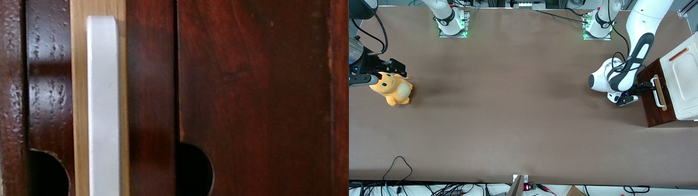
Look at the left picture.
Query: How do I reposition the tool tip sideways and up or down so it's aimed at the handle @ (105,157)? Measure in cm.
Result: left by 1.3 centimeters; up by 1.6 centimeters
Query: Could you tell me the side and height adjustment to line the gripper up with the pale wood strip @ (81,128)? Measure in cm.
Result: left by 2.9 centimeters; up by 2.1 centimeters
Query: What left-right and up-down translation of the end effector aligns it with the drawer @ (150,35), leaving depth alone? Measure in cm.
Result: right by 0.7 centimeters; up by 6.8 centimeters
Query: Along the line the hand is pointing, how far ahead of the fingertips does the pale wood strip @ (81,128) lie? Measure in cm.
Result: 3.0 centimeters
